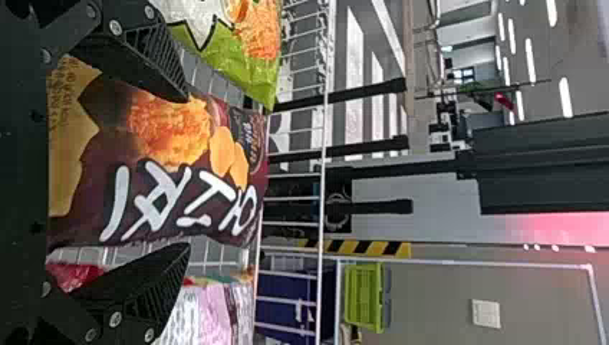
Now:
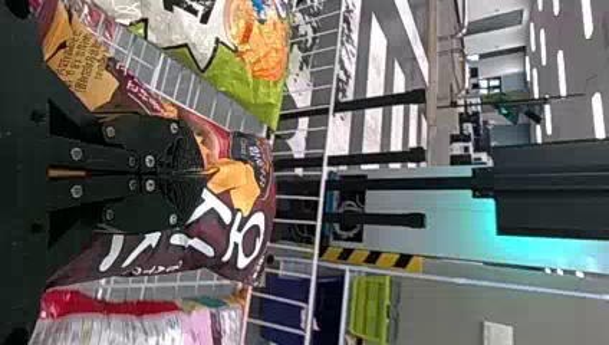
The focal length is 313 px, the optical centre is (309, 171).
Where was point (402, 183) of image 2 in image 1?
[387, 170]
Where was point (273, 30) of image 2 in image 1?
[266, 9]
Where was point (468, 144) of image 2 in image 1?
[447, 133]
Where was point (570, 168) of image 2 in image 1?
[546, 146]
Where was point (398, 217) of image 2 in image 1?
[385, 205]
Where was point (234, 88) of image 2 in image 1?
[231, 68]
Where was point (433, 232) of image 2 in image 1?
[419, 217]
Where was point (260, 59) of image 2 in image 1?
[256, 38]
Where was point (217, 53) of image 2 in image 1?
[215, 31]
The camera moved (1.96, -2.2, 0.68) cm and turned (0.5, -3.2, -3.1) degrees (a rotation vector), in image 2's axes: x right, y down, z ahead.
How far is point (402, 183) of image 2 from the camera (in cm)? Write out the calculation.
Same point in image 1: (387, 170)
Lens distortion: small
With the camera's turn undone = (387, 170) rotated by (-0.5, 3.2, 3.1) degrees = (406, 178)
Shift in y = 178 - 183 = -5 px, too small to triangulate
Depth by eye ≈ 126.4 cm
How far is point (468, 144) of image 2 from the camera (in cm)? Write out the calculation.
Same point in image 1: (447, 133)
Lens distortion: small
With the camera's turn undone = (447, 133) rotated by (-0.5, 3.2, 3.1) degrees = (470, 143)
Shift in x = 470 - 468 = 2 px, too small to triangulate
Depth by eye ≈ 871.5 cm
